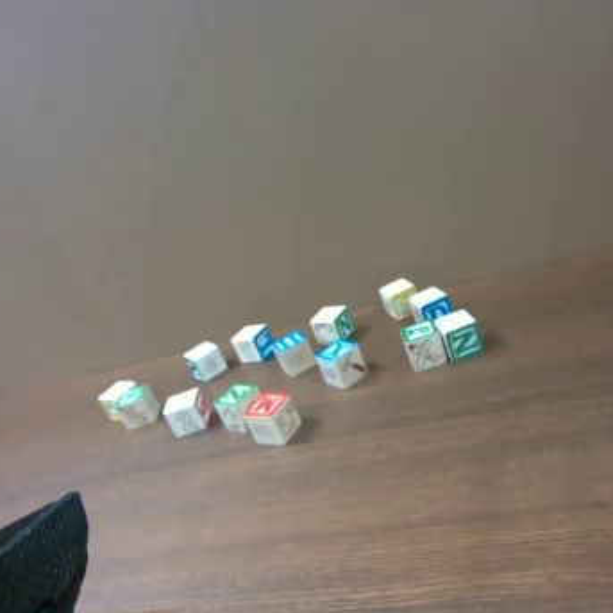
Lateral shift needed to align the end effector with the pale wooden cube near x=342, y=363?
Approximately 2.3 cm to the left.
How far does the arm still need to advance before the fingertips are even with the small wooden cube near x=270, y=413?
31.2 cm more.
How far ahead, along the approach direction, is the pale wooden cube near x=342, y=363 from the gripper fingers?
Estimated 36.9 cm.
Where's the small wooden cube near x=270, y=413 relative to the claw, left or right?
My answer: left.
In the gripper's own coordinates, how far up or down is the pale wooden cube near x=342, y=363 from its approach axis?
The up/down offset of the pale wooden cube near x=342, y=363 from the tool axis, in gripper coordinates, is 17.2 cm down.
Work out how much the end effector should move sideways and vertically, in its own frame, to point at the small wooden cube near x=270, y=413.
Go 7.7 cm to the left and 18.5 cm down.
